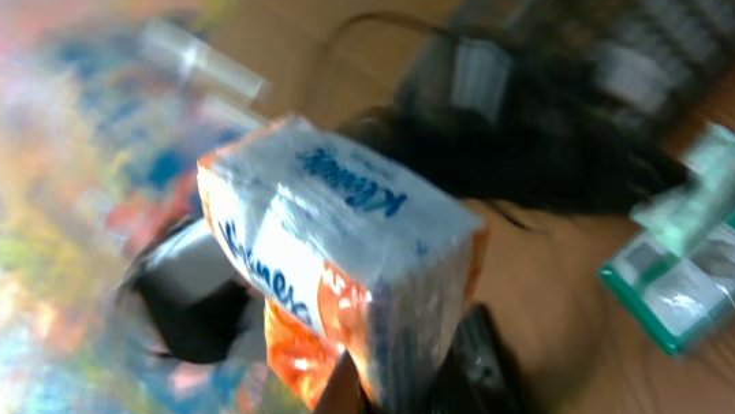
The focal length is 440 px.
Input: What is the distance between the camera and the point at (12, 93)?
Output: That's 93.3 centimeters.
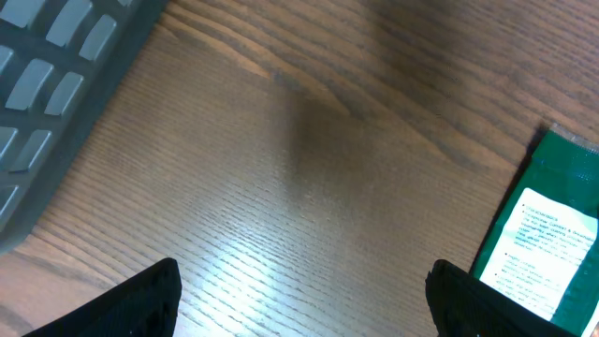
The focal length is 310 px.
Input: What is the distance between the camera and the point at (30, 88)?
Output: That's 14.6 centimeters.
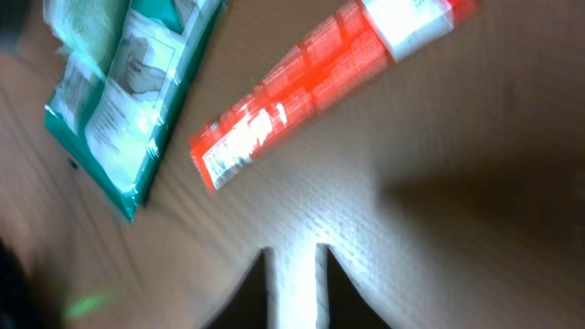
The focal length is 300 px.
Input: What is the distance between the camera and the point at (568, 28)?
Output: That's 10.1 centimeters.
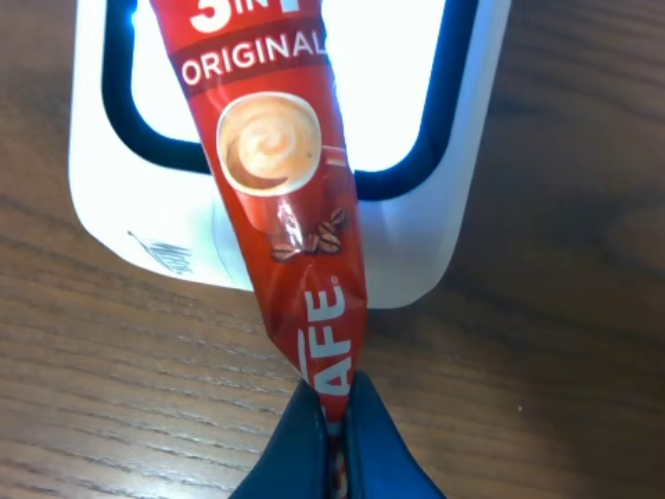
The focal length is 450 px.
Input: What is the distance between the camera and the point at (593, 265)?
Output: That's 16.5 centimeters.
